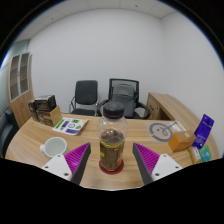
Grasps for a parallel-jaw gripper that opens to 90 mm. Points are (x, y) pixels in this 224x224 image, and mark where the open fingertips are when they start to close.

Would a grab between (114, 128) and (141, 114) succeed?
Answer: No

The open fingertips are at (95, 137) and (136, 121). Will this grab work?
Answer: No

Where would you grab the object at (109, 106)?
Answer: [[92, 121], [132, 124]]

